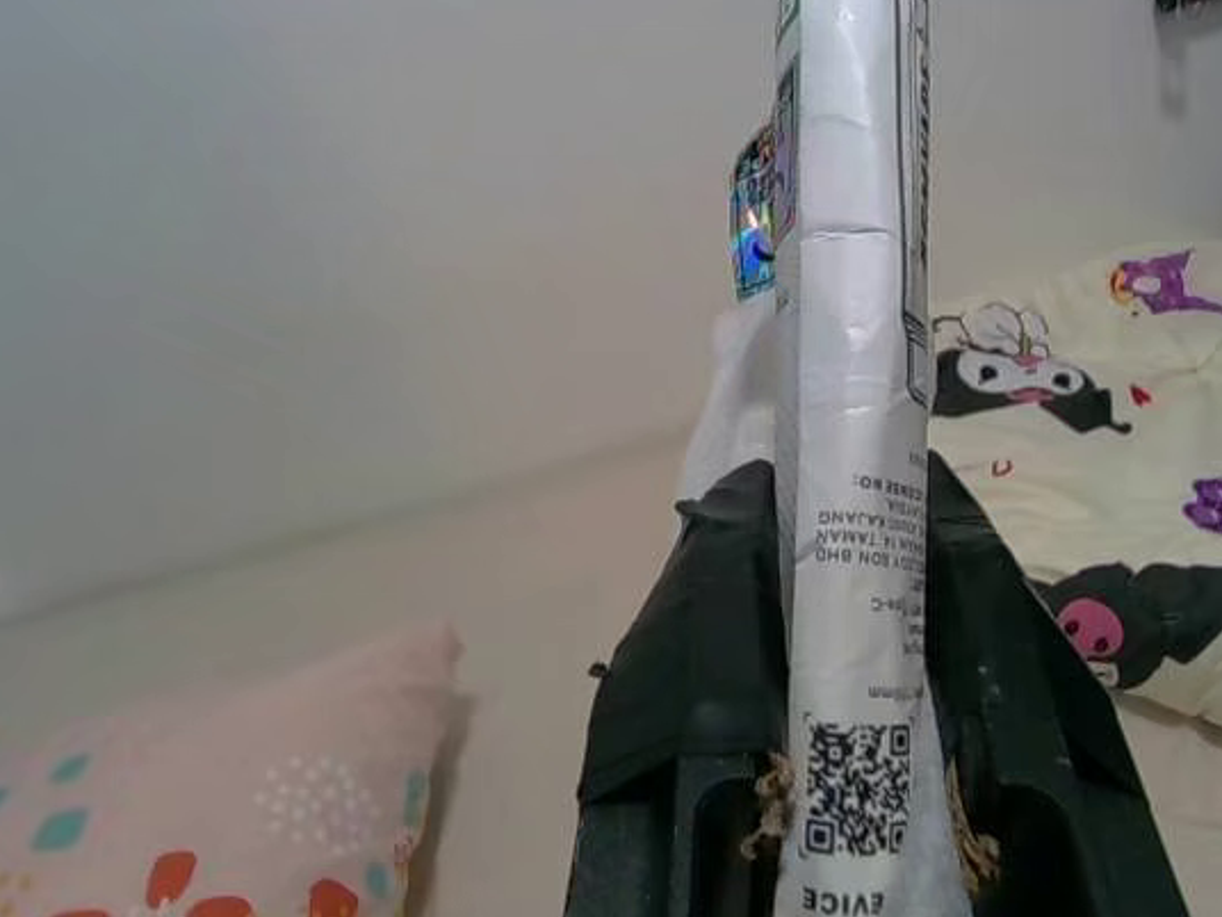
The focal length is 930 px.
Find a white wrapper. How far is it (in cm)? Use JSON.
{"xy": [851, 1], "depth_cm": 8.8}
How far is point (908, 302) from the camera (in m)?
0.08
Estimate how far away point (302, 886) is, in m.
0.47
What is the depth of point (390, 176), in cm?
85.0
